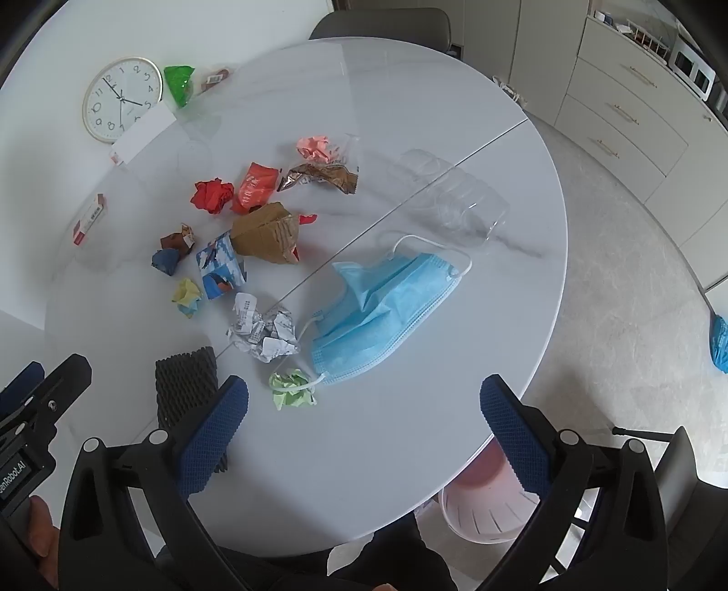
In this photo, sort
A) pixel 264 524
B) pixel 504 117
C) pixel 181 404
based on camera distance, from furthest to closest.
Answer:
pixel 504 117
pixel 181 404
pixel 264 524

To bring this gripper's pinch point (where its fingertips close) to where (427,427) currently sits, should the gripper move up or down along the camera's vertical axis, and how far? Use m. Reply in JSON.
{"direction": "down", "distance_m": 0.078}

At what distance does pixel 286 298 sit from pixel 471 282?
19.1cm

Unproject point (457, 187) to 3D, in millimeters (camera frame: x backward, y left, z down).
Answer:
(-311, -115, -137)

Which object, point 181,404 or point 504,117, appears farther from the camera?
point 504,117

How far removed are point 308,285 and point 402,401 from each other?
151mm

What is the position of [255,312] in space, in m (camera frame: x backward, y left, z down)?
(-0.238, 0.096, 0.011)

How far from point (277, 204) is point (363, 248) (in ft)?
0.353

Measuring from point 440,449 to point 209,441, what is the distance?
208mm

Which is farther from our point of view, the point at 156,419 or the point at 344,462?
the point at 156,419

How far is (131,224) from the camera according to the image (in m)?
0.393

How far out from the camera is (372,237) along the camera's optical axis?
301 millimetres

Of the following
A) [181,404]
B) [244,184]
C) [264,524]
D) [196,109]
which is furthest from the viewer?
[196,109]

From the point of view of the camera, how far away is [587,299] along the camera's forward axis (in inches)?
37.06

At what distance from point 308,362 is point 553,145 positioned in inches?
74.21

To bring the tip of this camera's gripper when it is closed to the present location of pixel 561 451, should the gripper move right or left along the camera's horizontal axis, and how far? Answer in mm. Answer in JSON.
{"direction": "right", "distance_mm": 56}

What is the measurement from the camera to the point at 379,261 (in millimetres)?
288

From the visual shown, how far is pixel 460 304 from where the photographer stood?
0.861 feet

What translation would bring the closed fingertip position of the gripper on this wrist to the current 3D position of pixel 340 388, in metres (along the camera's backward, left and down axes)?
(-0.122, 0.023, 0.045)

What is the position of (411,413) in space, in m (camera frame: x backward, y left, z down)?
(-0.234, -0.043, 0.101)

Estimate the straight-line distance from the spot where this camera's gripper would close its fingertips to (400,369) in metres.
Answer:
0.128

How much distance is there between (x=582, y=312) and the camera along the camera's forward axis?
0.929 meters

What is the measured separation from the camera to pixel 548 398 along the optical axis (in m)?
0.844

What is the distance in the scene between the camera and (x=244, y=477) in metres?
0.229

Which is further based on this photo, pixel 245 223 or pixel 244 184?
pixel 244 184

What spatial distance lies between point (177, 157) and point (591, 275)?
154.7 cm

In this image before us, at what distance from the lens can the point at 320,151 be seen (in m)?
0.306
